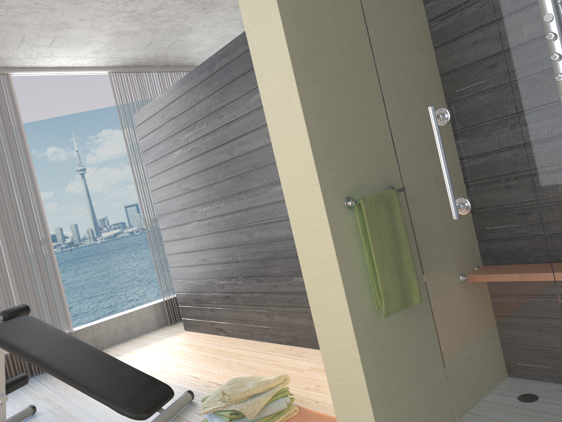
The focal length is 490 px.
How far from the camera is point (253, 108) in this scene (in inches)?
128

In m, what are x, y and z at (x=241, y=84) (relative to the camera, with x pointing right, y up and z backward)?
(-0.27, 0.85, -3.30)

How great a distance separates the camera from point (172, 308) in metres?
5.20

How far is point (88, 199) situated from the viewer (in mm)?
32471

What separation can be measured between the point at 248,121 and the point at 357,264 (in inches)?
73.3

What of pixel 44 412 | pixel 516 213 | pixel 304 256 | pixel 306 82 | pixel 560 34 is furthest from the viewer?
pixel 44 412

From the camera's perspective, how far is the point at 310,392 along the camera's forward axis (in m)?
2.56

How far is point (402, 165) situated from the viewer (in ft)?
4.61

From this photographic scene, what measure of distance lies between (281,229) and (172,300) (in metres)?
2.38

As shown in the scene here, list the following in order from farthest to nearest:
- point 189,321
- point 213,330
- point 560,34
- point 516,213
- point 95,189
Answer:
1. point 95,189
2. point 189,321
3. point 213,330
4. point 516,213
5. point 560,34

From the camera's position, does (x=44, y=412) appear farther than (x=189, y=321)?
No

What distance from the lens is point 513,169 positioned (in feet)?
3.82

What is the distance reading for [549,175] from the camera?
3.63 feet

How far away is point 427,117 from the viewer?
1.31m

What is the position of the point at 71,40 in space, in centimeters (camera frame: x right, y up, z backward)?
(-180, 146, -418)

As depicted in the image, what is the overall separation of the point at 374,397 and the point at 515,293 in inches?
26.7

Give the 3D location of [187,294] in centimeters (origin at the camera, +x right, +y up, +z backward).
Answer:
(-87, -77, -453)

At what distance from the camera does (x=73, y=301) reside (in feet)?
106

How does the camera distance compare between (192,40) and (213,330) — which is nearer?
(213,330)

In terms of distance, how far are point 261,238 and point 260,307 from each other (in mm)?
552

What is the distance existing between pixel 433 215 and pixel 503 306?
0.96 ft

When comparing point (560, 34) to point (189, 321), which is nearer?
point (560, 34)

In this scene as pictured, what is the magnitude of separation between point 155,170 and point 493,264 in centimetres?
376
